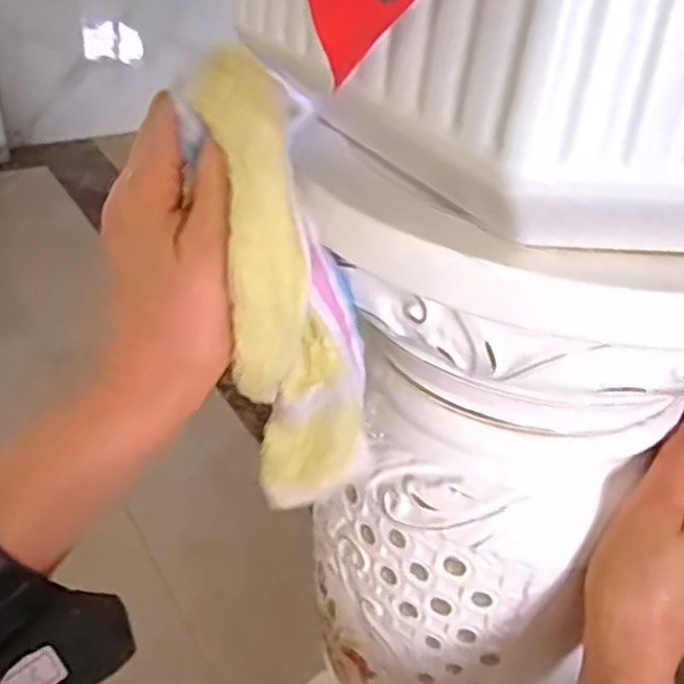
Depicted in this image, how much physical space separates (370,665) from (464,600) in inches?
4.25

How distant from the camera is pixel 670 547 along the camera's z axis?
0.350m

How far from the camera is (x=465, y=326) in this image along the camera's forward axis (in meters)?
0.292

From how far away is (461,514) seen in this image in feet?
1.230

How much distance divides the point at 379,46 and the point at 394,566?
0.268 m

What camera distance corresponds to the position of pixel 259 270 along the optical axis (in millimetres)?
285

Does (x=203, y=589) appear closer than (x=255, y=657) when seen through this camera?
No

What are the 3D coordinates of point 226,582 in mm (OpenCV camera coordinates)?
(-145, 302, 979)

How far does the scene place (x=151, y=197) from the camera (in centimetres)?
30.5

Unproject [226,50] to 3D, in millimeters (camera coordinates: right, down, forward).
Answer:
(-43, -108, 287)

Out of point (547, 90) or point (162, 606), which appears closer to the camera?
point (547, 90)

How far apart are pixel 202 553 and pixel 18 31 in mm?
1723

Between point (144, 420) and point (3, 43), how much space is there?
2141mm

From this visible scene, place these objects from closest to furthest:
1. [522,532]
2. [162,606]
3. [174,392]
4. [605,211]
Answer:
1. [605,211]
2. [174,392]
3. [522,532]
4. [162,606]

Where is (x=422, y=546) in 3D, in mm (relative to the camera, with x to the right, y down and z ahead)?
(40, 103, 391)

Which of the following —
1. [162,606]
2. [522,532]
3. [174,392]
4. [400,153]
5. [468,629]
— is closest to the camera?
[400,153]

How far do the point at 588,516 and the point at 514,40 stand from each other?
0.244 metres

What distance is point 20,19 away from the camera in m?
2.093

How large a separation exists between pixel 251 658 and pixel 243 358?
68.1 cm

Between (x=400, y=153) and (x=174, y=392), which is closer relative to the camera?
(x=400, y=153)

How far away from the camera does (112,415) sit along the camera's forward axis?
314 mm

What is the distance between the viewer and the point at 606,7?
0.197 meters

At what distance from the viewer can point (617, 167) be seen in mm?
218
